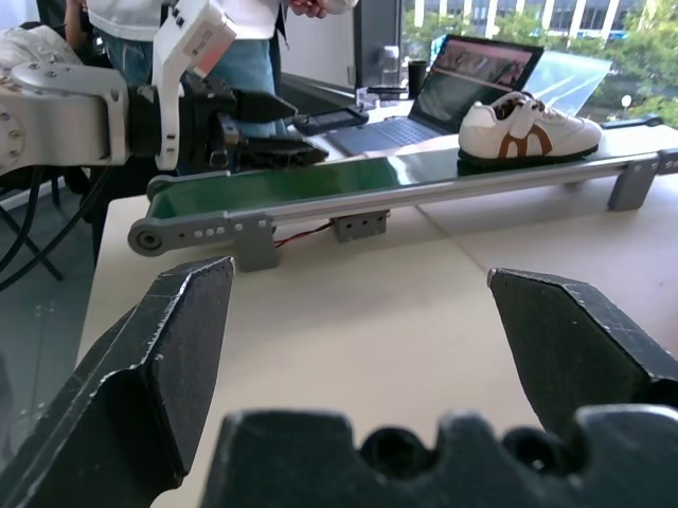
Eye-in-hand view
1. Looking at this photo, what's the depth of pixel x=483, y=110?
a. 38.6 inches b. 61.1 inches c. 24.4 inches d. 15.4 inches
d
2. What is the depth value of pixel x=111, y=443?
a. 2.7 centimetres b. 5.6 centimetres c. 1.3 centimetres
b
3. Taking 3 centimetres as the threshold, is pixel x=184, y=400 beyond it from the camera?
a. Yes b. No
a
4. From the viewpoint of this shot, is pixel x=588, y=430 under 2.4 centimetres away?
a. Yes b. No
b
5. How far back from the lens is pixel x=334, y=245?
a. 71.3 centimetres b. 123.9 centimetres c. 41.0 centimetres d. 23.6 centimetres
c
